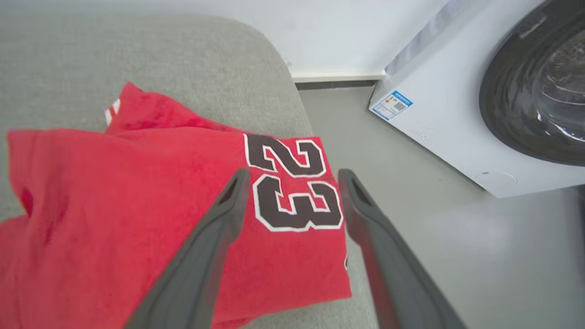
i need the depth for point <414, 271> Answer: 6.1 cm
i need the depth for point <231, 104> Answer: 23.0 cm
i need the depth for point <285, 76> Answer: 28.3 cm
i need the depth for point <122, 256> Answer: 12.6 cm
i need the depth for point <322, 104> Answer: 74.8 cm
